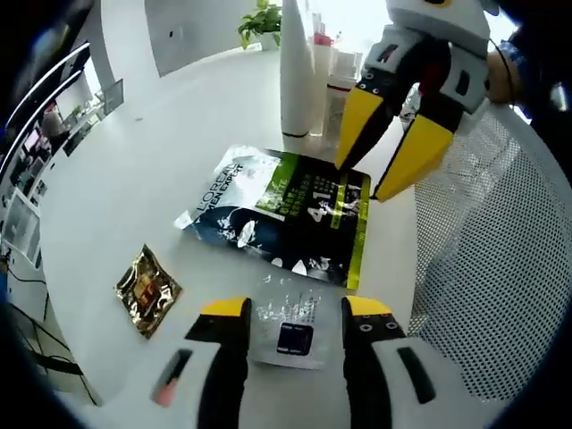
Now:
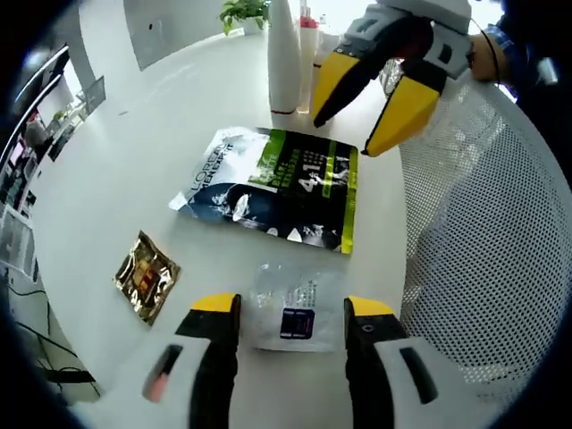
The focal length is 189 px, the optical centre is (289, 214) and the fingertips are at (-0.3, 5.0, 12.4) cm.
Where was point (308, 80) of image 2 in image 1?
[322, 102]
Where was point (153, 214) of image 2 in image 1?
[158, 231]
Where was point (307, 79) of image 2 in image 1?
[320, 101]
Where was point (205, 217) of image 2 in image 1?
[209, 240]
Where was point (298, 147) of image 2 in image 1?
[310, 173]
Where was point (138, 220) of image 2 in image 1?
[143, 234]
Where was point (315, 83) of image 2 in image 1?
[328, 106]
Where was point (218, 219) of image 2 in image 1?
[223, 243]
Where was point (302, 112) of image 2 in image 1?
[315, 134]
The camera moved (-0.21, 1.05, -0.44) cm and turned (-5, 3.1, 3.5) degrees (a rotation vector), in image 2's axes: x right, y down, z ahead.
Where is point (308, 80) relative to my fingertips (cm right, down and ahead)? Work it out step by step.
In image 1: (322, 102)
Lens distortion: too large to triangulate
Estimated depth ≈ 14.6 cm
Right of the camera ≈ 1.9 cm
Down from the camera ≈ -12.7 cm
From the fingertips = (right, down, depth) - fingertips = (1.9, -12.7, 14.6) - (-0.3, 5.0, 12.4) = (2.2, -17.7, 2.2) cm
If I closed now, would that point be between the fingertips? no
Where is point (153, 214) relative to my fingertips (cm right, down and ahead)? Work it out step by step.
In image 1: (158, 231)
Lens distortion: too large to triangulate
Estimated depth ≈ 15.2 cm
Right of the camera ≈ -13.5 cm
Down from the camera ≈ 0.0 cm
From the fingertips = (right, down, depth) - fingertips = (-13.5, 0.0, 15.2) - (-0.3, 5.0, 12.4) = (-13.2, -5.0, 2.8) cm
If I closed now, would that point be between the fingertips? no
